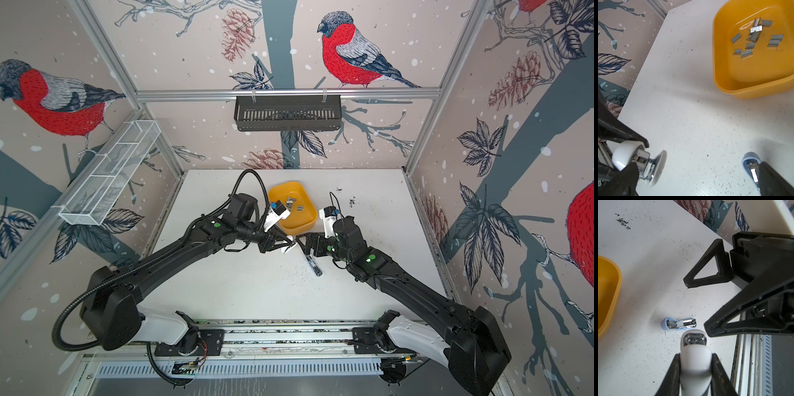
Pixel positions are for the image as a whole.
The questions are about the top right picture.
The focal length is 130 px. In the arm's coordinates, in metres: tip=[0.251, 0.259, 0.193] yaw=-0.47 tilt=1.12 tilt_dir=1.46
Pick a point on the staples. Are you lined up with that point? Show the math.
Staples: pixel (753, 38)
Spot straight below the gripper: (753, 171)
Error right in the image ≈ 0.054 m
Error up in the image ≈ 0.261 m
Image right, in the arm's axes = (cos(yaw), sin(yaw)) = (cos(-0.47), sin(-0.47)) = (0.892, -0.453)
Image up, in the arm's axes = (-sin(yaw), cos(yaw)) = (0.453, 0.892)
Move = error right × image right + error up × image up = 0.054 × (0.892, -0.453) + 0.261 × (0.453, 0.892) = (0.166, 0.208) m
Target = tip + move = (0.251, 0.259) + (0.166, 0.208) = (0.417, 0.467) m
Distance to move = √(0.166² + 0.208²) = 0.266 m
Lined up (within 0.02 m)? 0.266 ≥ 0.02, so no
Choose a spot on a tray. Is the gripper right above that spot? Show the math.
Tray: pixel (764, 88)
Spot straight below the gripper: (753, 171)
Error right in the image ≈ 0.048 m
Error up in the image ≈ 0.106 m
Image right, in the arm's axes = (cos(yaw), sin(yaw)) = (cos(-0.47), sin(-0.47)) = (0.892, -0.453)
Image up, in the arm's axes = (-sin(yaw), cos(yaw)) = (0.453, 0.892)
Move = error right × image right + error up × image up = 0.048 × (0.892, -0.453) + 0.106 × (0.453, 0.892) = (0.091, 0.073) m
Target = tip + move = (0.251, 0.259) + (0.091, 0.073) = (0.342, 0.332) m
Distance to move = √(0.091² + 0.073²) = 0.117 m
Lined up (within 0.02 m)? 0.117 ≥ 0.02, so no
